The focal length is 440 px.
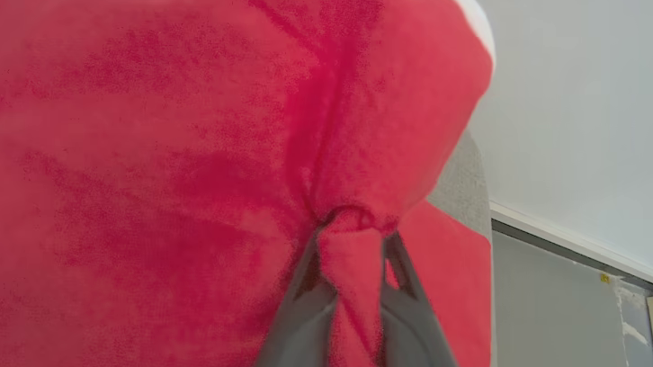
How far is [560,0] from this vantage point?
345 millimetres

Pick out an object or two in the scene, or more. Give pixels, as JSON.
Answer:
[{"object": "garment", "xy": [110, 180]}]

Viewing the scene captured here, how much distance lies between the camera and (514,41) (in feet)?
1.259

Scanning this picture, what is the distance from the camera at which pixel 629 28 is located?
1.142 feet

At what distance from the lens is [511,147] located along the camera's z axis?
491 mm

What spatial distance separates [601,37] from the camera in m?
0.361

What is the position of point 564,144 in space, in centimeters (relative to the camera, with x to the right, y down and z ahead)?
(26.6, -4.5, 47.2)

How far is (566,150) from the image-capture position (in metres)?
0.478

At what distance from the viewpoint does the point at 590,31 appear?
0.358 metres

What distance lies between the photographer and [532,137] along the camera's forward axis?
1.551 feet
